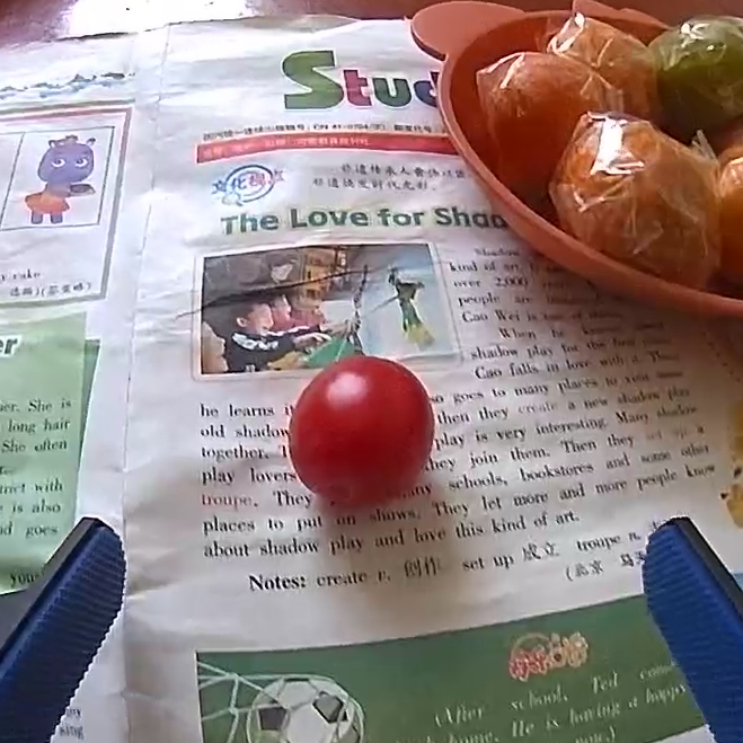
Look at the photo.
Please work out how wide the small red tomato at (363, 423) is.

2.7 cm

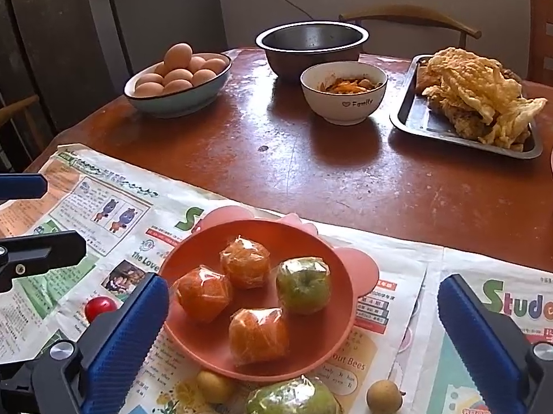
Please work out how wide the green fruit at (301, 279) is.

3.6 cm

